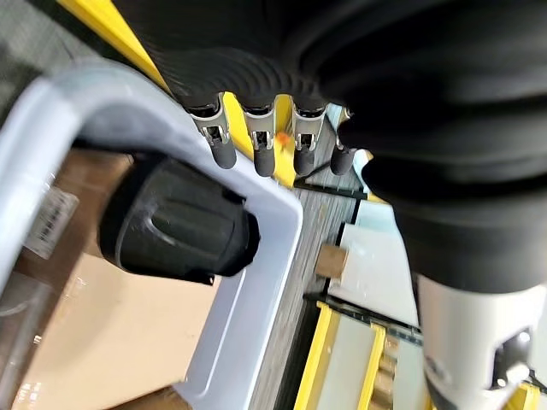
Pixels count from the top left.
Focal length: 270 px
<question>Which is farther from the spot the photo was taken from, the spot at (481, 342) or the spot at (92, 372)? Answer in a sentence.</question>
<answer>In this photo, of the spot at (481, 342) and the spot at (92, 372), the more distant one is the spot at (92, 372).</answer>
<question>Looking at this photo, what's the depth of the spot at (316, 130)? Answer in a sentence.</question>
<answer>Judging by eye, the spot at (316, 130) is 148 mm from the camera.</answer>
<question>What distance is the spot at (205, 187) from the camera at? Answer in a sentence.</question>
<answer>In this image, the depth of the spot at (205, 187) is roughly 331 mm.</answer>
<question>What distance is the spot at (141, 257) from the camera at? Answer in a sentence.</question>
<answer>The spot at (141, 257) has a depth from the camera of 285 mm.</answer>
